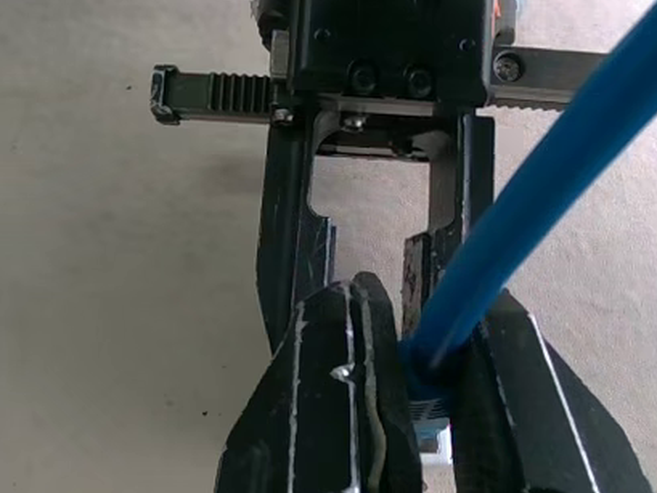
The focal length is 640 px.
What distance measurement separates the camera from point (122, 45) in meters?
0.193

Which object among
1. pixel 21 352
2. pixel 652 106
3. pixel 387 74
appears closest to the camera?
pixel 652 106

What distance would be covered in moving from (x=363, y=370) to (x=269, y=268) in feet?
0.204

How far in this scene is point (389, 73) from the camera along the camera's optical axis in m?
0.115

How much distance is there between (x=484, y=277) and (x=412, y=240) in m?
0.067

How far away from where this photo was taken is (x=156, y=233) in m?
0.159

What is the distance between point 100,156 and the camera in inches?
6.72

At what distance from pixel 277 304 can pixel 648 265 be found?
10.2cm

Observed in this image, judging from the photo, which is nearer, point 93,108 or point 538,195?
point 538,195

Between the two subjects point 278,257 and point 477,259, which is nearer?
point 477,259

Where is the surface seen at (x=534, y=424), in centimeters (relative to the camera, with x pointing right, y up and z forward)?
(2.0, -1.8, 6.3)

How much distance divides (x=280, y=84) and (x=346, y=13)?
0.021 m

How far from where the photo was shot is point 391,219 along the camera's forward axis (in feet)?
0.556

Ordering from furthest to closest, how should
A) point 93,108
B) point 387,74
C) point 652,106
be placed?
point 93,108, point 387,74, point 652,106

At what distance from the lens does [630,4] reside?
0.729 feet

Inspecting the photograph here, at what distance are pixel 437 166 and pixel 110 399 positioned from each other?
88 millimetres

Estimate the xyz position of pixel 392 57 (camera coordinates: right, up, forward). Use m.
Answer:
(0.012, 0.034, 0.114)

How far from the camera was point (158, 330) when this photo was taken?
0.479 feet

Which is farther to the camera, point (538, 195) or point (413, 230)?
point (413, 230)

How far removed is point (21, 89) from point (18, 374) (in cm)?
8.7

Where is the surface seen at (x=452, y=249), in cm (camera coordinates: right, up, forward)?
(2.5, -0.1, 12.7)

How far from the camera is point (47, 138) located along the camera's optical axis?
0.569 feet

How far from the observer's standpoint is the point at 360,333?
0.246 ft
